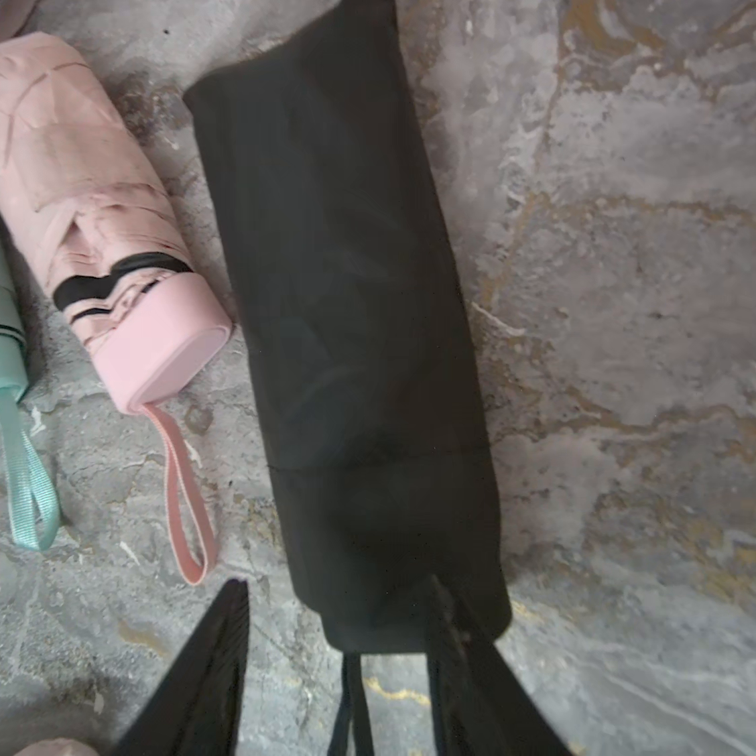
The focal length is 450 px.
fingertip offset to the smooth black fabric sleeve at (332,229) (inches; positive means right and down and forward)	(-0.2, -2.3, +2.6)
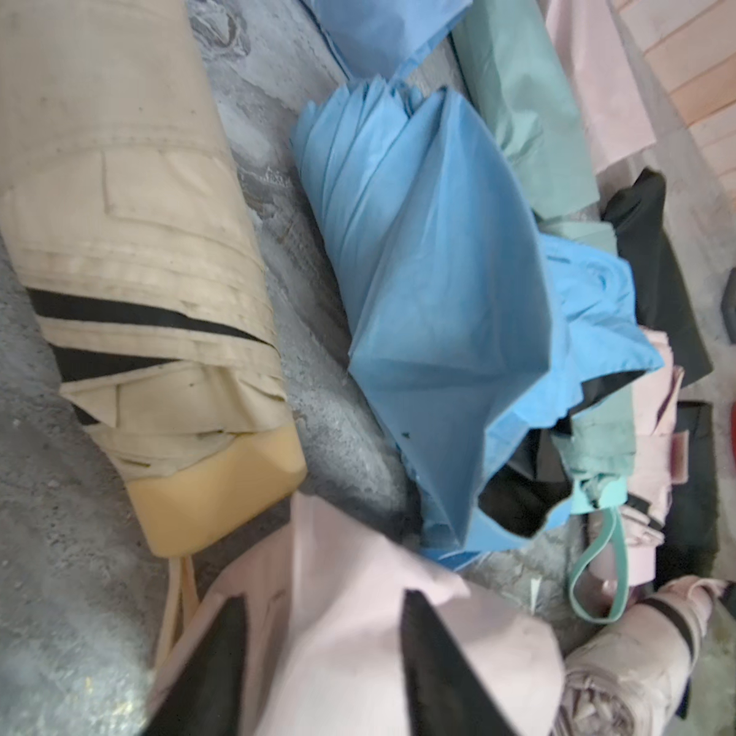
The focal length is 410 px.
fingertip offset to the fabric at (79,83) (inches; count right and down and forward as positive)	(-2.1, -4.0, +1.8)
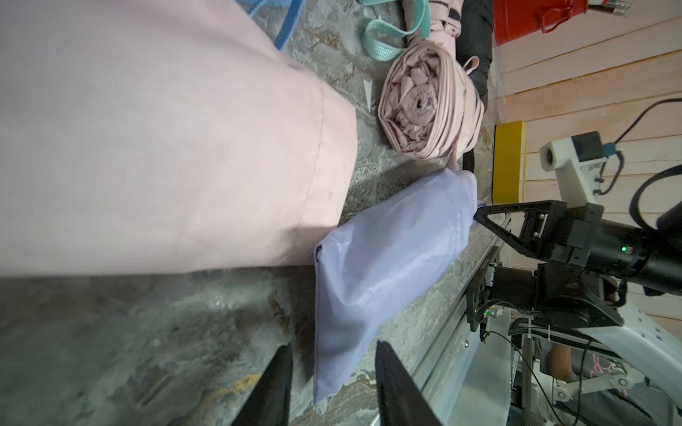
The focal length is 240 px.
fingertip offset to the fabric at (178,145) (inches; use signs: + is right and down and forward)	(-1.4, -3.0, -0.3)
